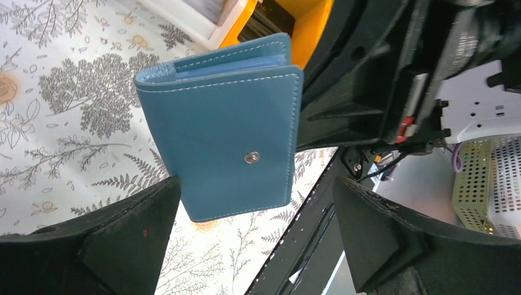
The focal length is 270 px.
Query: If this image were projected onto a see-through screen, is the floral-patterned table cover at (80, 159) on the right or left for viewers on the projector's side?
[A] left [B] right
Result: [A]
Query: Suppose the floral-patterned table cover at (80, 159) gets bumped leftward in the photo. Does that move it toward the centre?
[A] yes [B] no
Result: [B]
